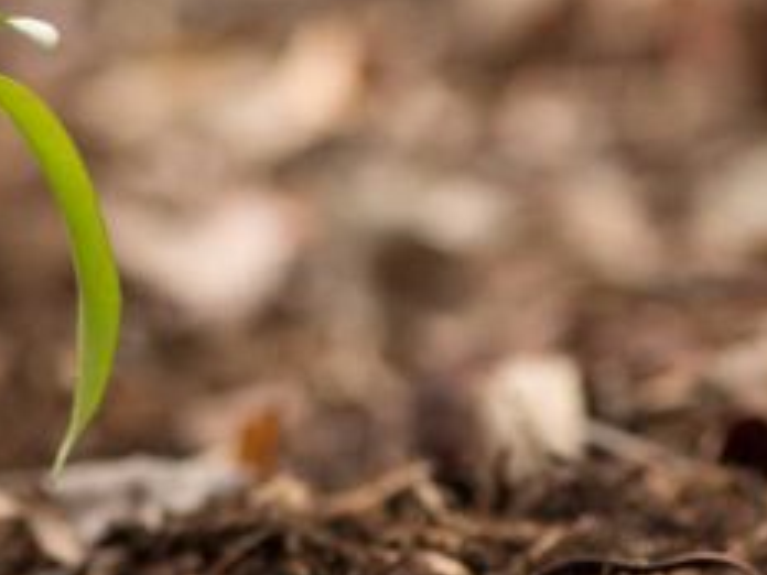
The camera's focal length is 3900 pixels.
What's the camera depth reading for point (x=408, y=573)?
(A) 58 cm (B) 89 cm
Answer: B
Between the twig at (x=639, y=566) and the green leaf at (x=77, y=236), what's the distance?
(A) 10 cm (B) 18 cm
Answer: B
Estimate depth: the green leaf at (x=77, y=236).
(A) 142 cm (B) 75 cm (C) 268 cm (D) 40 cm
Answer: B
